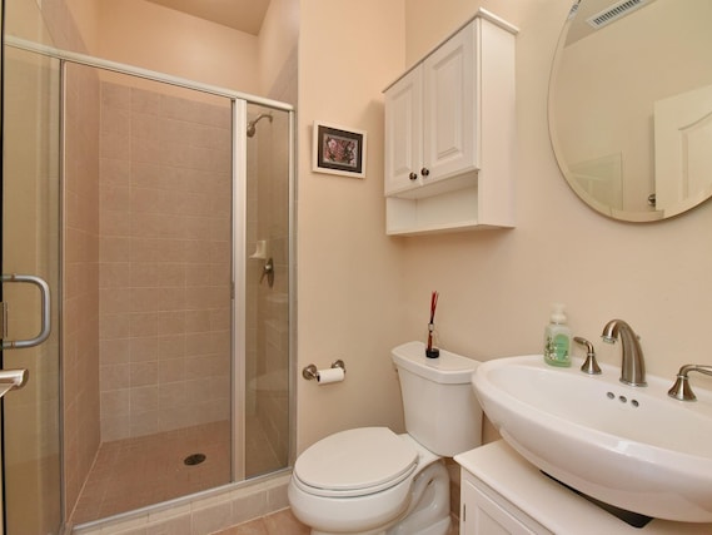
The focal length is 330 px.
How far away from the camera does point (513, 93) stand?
3.99 ft

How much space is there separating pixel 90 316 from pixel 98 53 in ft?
5.31

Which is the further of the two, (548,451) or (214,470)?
(214,470)

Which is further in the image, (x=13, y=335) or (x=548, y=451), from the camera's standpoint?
(x=13, y=335)

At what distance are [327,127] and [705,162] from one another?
1.33 meters

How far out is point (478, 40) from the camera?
1144mm

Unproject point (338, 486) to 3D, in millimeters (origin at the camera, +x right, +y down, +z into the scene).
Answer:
(-55, 707, 1060)

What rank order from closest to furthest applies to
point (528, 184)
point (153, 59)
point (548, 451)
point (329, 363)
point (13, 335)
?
point (548, 451)
point (13, 335)
point (528, 184)
point (329, 363)
point (153, 59)

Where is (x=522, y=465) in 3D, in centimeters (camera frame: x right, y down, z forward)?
(42, 50, 82)

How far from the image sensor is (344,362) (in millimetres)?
1649

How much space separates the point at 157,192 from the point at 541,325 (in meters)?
2.32

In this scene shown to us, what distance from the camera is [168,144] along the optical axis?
2.21m

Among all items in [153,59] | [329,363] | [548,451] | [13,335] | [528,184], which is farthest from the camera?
[153,59]

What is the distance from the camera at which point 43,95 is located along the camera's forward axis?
111 centimetres

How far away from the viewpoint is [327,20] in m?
1.60

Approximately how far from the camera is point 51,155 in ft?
4.05

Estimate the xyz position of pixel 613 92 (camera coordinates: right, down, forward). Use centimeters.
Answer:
(75, -51, 95)

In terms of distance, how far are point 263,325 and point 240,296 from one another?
19cm

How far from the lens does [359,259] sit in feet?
5.55

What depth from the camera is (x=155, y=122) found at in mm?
2167

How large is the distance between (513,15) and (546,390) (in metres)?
1.32

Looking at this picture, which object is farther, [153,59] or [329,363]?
[153,59]

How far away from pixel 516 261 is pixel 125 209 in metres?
2.26
